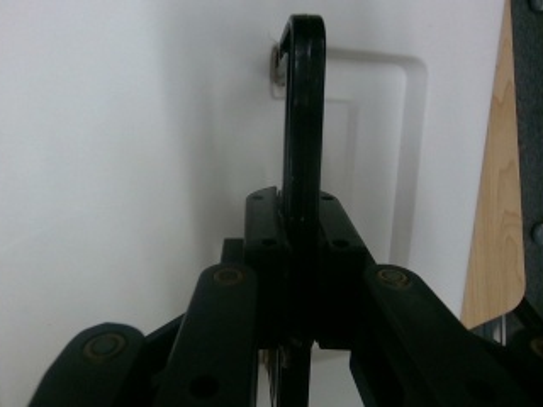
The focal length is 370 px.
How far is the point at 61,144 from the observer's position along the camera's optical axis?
16.8 cm

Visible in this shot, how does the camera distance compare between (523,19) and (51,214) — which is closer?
(51,214)

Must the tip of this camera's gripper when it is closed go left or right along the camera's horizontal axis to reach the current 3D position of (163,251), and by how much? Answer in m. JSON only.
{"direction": "left", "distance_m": 0.058}

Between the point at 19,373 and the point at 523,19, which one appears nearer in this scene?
the point at 19,373

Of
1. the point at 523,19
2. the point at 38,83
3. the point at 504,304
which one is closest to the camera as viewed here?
the point at 38,83

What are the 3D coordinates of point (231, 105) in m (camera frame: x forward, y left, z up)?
(0.181, 0.020, 0.048)

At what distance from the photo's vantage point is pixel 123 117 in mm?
171

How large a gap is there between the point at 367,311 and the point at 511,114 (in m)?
0.394

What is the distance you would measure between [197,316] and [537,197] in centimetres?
149.5

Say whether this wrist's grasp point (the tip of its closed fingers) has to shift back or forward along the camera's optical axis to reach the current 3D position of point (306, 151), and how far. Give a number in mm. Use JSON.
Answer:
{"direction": "back", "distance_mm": 31}

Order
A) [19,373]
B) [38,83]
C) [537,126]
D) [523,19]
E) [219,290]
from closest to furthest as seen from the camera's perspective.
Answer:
[219,290] → [38,83] → [19,373] → [523,19] → [537,126]

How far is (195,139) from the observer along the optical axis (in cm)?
18.0

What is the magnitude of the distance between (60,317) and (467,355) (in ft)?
0.623

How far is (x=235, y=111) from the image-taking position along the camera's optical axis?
0.182 metres

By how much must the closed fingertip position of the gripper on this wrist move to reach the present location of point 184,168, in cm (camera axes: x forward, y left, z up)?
(6.9, 4.6, 2.4)

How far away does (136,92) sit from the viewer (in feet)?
0.560

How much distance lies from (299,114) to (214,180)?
11.2 centimetres

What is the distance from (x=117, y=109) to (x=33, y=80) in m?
0.038

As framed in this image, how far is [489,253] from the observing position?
15.82 inches

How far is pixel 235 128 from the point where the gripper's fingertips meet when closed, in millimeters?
86

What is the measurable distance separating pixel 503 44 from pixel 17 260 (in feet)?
1.417

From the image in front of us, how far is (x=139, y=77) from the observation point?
0.170m

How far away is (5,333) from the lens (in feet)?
0.584

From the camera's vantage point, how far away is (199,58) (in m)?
0.173

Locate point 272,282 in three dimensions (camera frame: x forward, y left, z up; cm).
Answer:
(8.0, 0.0, -1.7)

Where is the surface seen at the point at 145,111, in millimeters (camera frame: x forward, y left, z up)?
(173, 60, 44)
